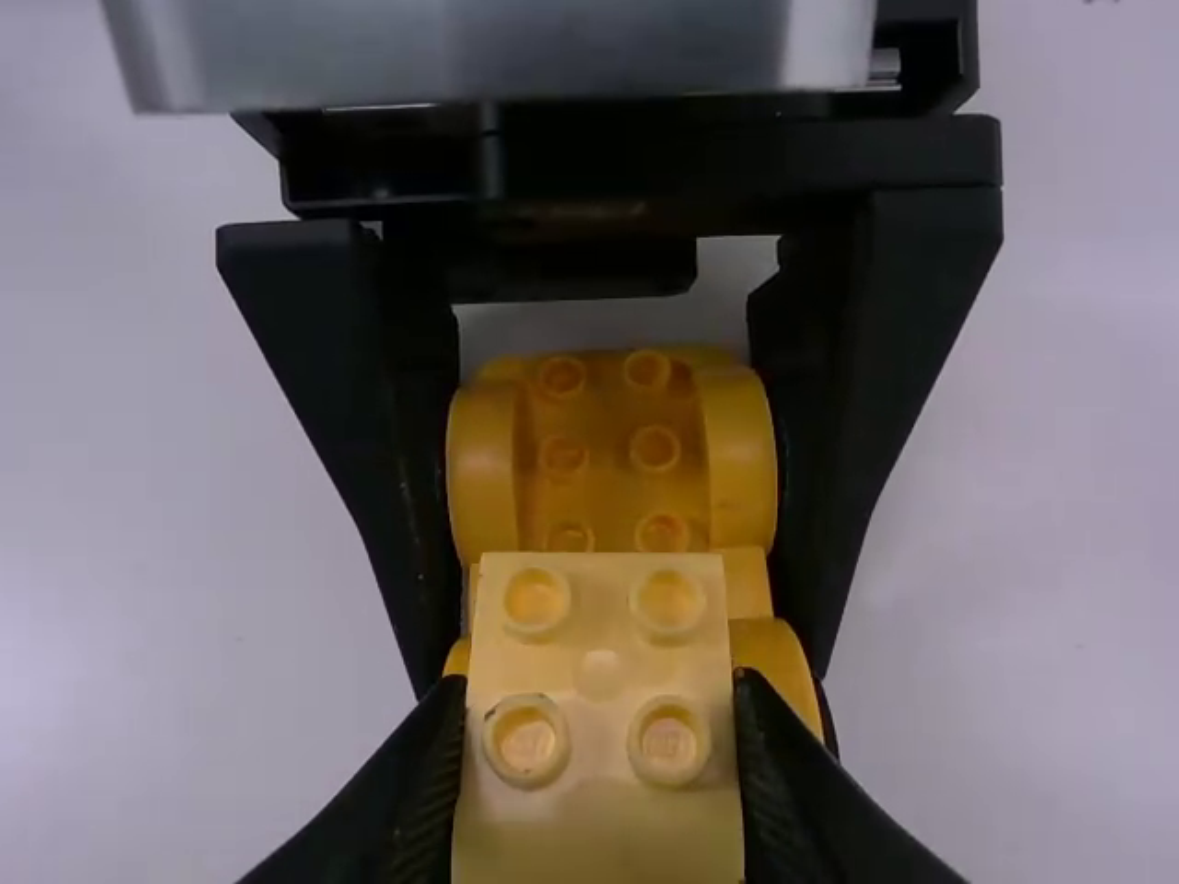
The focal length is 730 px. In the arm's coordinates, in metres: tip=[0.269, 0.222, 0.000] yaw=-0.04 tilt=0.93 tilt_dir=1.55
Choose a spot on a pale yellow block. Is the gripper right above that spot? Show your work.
Pale yellow block: at (599, 811)
Where the gripper would land: (596, 715)
Error right in the image ≈ 0.000 m
Error up in the image ≈ -0.012 m
Image right, in the arm's axes = (cos(yaw), sin(yaw)) = (cos(-0.04), sin(-0.04)) = (0.999, -0.040)
Image up, in the arm's axes = (-sin(yaw), cos(yaw)) = (0.040, 0.999)
Move = error right × image right + error up × image up = 0.000 × (0.999, -0.040) + (-0.012) × (0.040, 0.999) = (0.000, -0.012) m
Goal = tip + move = (0.269, 0.222) + (0.000, -0.012) = (0.269, 0.210) m
Length of the move = √(0.000² + (-0.012)²) = 0.012 m
Lined up (within 0.02 m)? 0.012 < 0.02, so yes
